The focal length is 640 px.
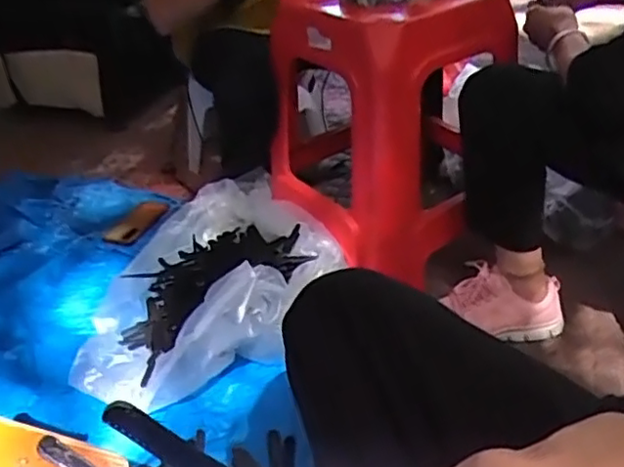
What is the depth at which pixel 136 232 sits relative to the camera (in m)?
1.44

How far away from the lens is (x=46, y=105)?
2.18 metres

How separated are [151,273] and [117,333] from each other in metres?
0.15

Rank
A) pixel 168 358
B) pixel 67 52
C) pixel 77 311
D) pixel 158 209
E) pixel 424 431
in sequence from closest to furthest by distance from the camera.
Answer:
pixel 424 431 < pixel 168 358 < pixel 77 311 < pixel 158 209 < pixel 67 52

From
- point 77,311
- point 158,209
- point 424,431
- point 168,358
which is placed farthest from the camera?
point 158,209

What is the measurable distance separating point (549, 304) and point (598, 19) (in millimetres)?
1518

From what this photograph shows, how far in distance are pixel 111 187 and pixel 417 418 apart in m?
1.30

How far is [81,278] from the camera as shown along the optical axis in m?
1.32

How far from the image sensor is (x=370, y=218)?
103.4 centimetres

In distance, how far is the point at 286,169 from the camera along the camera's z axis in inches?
45.49

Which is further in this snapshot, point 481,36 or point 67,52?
point 67,52

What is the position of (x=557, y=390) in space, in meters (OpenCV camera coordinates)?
(0.187, 0.120, 0.491)

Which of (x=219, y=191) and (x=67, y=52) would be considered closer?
(x=219, y=191)

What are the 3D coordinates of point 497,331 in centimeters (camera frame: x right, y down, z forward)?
(29.3, 15.5, 101.7)

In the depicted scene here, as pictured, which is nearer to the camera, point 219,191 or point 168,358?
point 168,358

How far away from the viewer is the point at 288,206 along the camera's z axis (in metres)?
1.20

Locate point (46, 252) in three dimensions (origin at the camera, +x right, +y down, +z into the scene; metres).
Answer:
(-0.586, 0.042, 1.421)

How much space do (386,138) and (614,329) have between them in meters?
0.50

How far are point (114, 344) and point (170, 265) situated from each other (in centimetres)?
20.1

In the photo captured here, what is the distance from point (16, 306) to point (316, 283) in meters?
0.96

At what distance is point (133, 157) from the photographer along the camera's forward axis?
6.068ft

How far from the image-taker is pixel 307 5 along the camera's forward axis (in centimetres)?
104.1

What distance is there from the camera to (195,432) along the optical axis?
93.8cm
